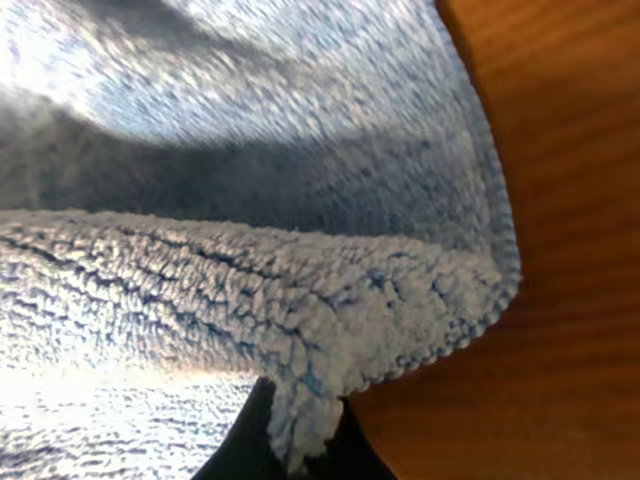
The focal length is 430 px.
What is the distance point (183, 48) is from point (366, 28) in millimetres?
43

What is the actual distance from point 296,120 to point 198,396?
0.216 ft

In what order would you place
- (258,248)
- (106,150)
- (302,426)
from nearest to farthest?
(302,426)
(258,248)
(106,150)

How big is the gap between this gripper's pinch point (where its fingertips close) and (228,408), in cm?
1.6

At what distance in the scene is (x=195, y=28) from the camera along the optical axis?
98mm

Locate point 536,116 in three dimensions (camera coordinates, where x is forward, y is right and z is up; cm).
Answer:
(7.6, 3.7, 2.1)

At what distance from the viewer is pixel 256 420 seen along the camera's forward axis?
0.066 m

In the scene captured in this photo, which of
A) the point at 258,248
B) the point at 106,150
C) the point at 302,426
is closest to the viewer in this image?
the point at 302,426

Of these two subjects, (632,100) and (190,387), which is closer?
(632,100)

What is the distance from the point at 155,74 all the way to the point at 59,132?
0.042 m

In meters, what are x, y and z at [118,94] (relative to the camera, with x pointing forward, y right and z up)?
(0.108, -0.052, 0.038)

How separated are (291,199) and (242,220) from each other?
1.4cm

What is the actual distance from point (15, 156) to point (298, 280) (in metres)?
0.108

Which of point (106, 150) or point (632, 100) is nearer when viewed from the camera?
point (632, 100)

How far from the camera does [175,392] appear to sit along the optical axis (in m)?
0.099

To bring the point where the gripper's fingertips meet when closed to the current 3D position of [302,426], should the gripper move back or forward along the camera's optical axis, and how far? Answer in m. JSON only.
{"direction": "back", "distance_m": 0.029}

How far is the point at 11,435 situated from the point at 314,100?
11.8 centimetres

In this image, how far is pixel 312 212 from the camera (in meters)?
0.096

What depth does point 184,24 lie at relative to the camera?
0.099 m

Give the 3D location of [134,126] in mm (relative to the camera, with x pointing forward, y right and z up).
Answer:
(109, -48, 30)

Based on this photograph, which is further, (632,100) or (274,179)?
(274,179)

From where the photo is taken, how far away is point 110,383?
101mm

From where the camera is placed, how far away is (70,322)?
93 mm

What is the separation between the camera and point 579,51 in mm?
73

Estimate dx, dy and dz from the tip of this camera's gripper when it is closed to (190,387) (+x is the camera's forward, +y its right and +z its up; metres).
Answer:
(0.002, -0.024, 0.001)

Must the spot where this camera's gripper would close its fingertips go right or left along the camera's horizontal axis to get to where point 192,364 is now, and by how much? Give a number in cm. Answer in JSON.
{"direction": "left", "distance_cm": 2.1}

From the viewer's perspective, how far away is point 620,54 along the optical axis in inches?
2.79
